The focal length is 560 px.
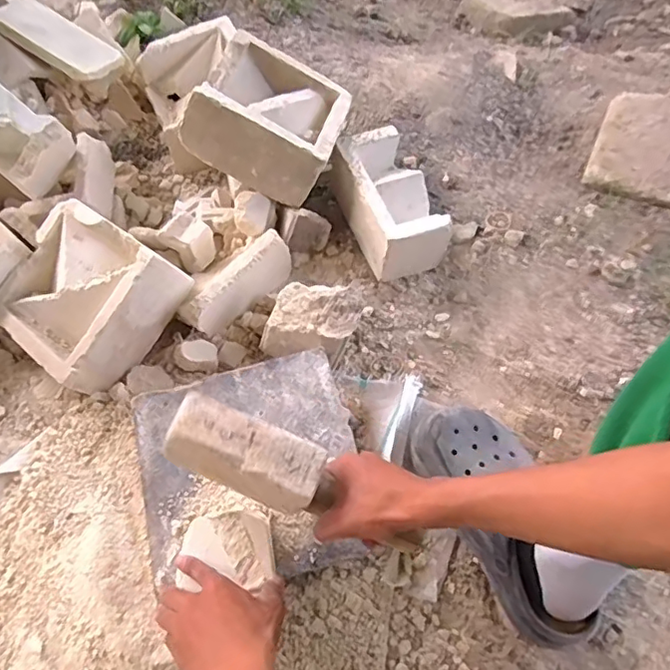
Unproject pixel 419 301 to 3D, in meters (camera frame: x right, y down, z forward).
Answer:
(0.119, -0.047, 0.821)

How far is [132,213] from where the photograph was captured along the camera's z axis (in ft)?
2.920

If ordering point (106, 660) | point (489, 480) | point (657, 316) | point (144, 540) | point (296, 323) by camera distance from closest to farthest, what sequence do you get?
point (489, 480), point (106, 660), point (144, 540), point (296, 323), point (657, 316)

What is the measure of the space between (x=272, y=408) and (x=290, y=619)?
0.745ft

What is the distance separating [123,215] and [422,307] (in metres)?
0.491

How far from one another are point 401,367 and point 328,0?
1105 millimetres

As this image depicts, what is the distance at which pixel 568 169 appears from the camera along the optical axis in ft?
2.976

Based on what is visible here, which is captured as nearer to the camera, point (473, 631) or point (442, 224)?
point (473, 631)

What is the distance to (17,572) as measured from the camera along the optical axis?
582 millimetres

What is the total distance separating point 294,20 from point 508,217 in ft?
1.954

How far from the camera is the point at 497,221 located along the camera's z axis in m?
0.868

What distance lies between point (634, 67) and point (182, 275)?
903mm

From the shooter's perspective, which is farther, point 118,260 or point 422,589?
point 118,260

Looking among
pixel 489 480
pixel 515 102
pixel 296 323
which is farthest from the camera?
pixel 515 102

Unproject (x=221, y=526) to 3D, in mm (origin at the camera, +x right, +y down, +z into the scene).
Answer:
(-116, 196, 560)

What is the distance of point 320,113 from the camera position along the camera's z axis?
0.846 m

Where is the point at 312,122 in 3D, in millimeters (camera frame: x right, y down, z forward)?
(-34, -307, 824)

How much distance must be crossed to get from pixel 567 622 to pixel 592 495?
0.281 meters

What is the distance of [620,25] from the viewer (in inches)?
55.19

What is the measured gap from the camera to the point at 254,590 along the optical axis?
0.530 metres

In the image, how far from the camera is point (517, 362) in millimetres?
767

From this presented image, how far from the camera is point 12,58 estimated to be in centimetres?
87.7

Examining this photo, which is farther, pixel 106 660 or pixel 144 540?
pixel 144 540
